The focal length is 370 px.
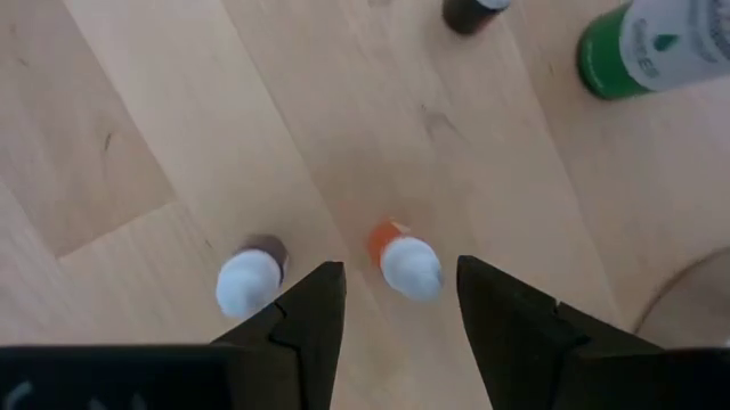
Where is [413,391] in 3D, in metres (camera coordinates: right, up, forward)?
(0.018, -0.074, 0.149)

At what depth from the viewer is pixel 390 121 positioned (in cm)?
13.8

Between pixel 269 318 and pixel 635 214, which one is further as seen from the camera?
pixel 635 214

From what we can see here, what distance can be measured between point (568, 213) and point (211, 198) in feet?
0.455

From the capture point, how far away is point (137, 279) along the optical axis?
13.2 centimetres

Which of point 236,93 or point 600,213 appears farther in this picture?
point 600,213

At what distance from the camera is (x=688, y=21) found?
106 millimetres

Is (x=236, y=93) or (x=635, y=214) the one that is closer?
(x=236, y=93)

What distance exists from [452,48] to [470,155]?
0.040 meters

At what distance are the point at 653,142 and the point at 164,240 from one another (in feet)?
0.639

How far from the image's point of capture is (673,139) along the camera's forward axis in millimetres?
152

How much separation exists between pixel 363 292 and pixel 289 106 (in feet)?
0.244

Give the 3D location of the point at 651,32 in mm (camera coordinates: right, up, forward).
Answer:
(90, 56, 116)

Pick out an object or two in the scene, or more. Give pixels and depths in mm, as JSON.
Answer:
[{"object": "counter", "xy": [138, 136], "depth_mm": 128}, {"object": "green bottle", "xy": [645, 46], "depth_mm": 119}, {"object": "orange food coloring bottle", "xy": [402, 261], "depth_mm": 106}]

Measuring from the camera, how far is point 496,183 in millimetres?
145

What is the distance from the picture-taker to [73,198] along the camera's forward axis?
0.127 m

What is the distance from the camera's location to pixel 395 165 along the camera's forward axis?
5.49 inches

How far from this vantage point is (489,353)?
0.086 meters
